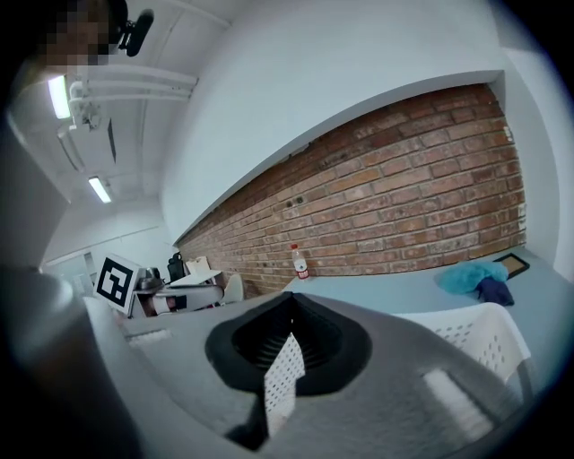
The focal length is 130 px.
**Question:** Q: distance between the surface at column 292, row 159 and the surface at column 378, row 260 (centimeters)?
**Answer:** 63.7

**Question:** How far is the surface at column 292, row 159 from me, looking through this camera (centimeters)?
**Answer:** 65.2

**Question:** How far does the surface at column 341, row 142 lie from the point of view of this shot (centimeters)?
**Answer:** 50.4

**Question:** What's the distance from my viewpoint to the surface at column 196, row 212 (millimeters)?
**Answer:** 1237

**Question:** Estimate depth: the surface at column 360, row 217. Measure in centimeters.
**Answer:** 53.9

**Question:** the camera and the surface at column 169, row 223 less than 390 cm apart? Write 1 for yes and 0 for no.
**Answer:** 1

